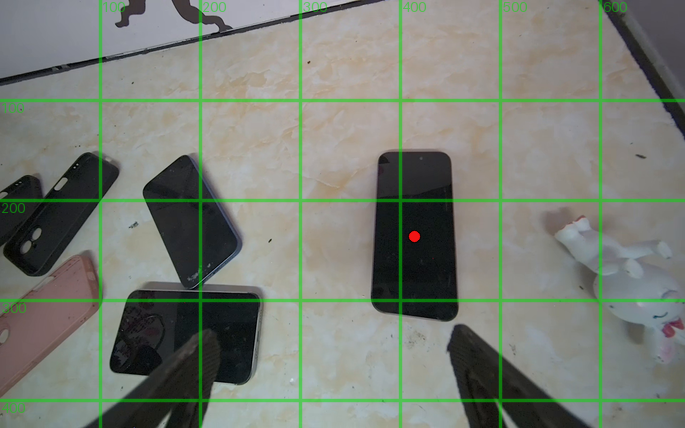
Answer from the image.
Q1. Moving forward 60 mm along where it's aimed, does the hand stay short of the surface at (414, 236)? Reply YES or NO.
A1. YES

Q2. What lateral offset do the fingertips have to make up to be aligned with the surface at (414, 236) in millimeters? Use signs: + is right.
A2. +77

